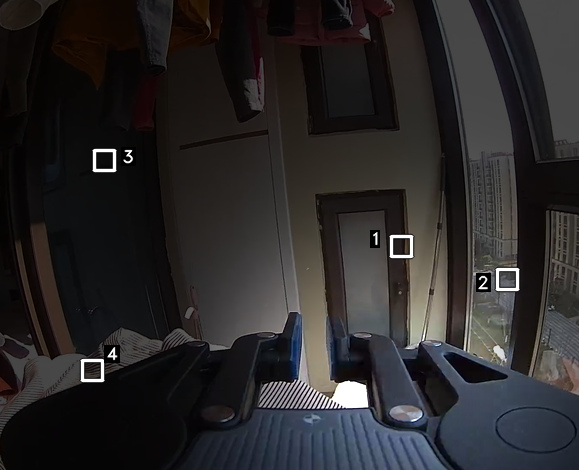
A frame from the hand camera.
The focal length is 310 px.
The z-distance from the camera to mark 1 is 1.51 m.
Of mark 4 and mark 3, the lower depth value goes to mark 4.
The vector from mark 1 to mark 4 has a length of 1.44 m.
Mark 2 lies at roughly 1.02 m from the camera.
